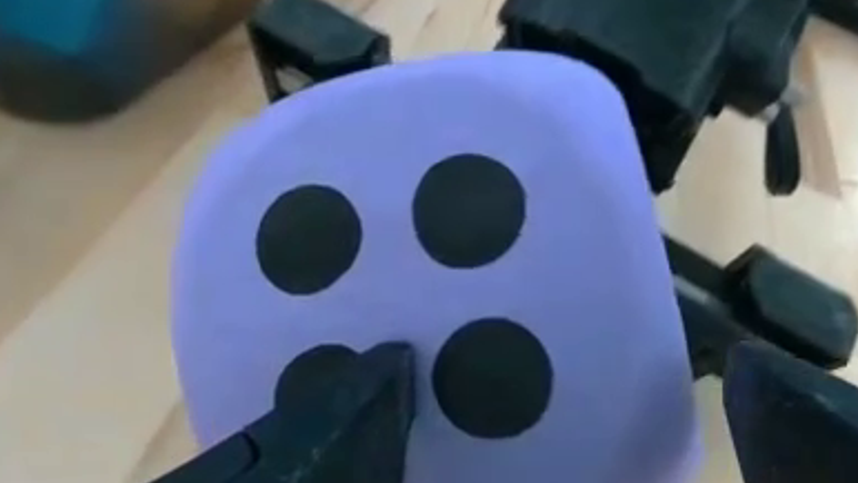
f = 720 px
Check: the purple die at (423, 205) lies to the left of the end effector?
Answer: Yes.
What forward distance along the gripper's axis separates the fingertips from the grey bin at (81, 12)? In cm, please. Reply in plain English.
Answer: The along-axis distance from the fingertips to the grey bin at (81, 12) works out to 11.1cm.
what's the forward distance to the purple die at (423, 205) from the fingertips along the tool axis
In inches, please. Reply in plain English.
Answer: To be level with the purple die at (423, 205), the gripper must still advance 0.5in.
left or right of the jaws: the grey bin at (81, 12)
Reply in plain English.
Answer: Compared with the jaws, the grey bin at (81, 12) is off to the left.
